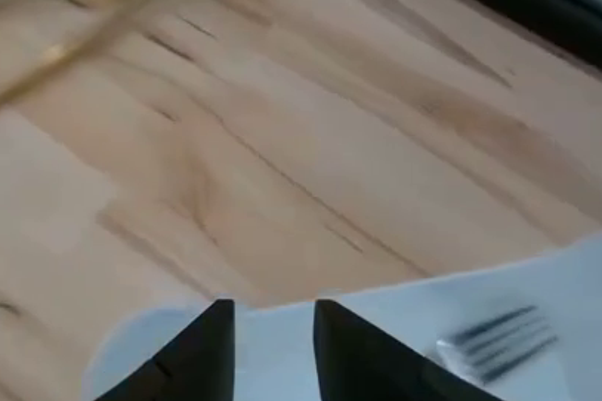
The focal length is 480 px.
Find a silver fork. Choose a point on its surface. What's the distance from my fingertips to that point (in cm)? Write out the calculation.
Where the fingertips would meet: pixel (277, 319), depth ≈ 10.9 cm
Silver fork: pixel (494, 336), depth ≈ 21.4 cm
Ahead = object depth − fingertip depth = 21.4 − 10.9 = 10.5 cm
Right of the fingertips ≈ 10.8 cm
Down from the fingertips ≈ 2.6 cm
Distance = √(ahead² + right² + down²) = √(10.5² + 10.8² + 2.6²) = 15.3 cm
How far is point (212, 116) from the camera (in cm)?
24.7
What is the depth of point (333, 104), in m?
0.255
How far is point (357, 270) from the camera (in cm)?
22.2
